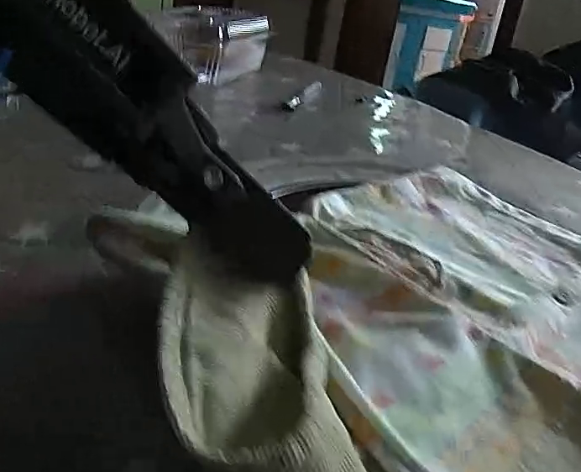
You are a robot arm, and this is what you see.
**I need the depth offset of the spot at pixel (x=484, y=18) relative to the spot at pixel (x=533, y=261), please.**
373 cm.

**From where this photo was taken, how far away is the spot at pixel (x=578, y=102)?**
185 cm.

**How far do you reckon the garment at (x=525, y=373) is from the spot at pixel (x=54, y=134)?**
42 cm.

